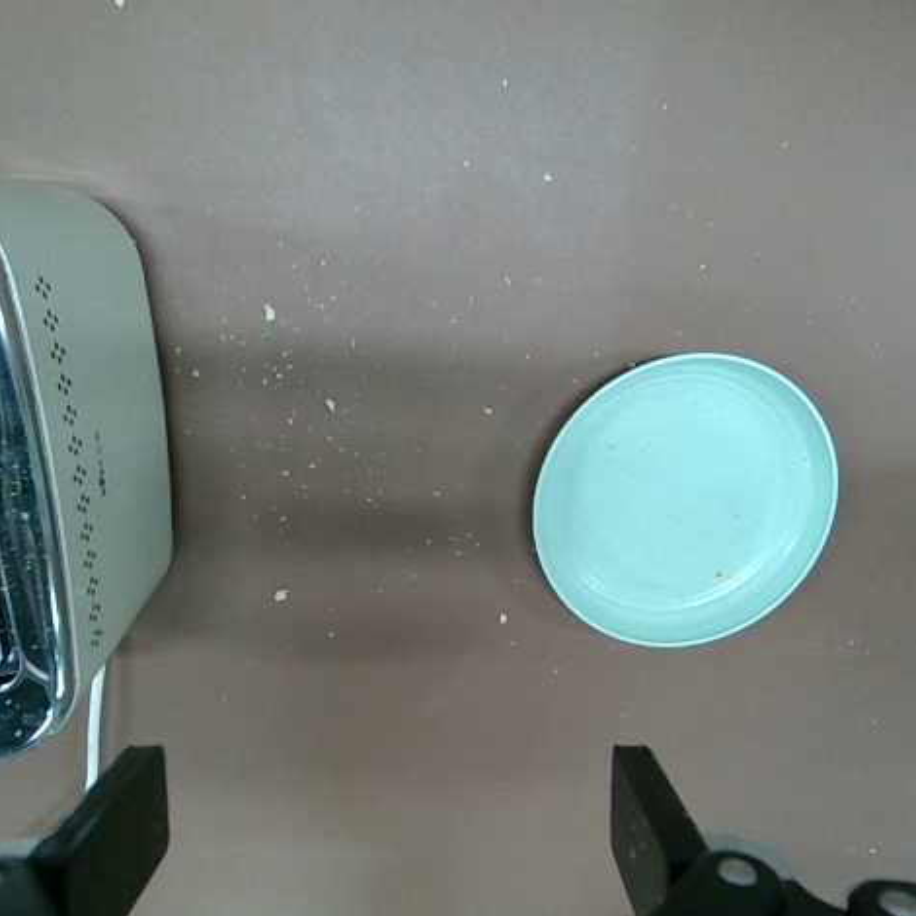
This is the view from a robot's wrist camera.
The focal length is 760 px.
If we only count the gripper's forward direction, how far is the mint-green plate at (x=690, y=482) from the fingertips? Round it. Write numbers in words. thirty-four centimetres
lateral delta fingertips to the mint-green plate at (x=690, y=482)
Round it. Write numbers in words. right by eighteen centimetres
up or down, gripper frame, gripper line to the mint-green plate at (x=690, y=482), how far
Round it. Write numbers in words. up by three centimetres
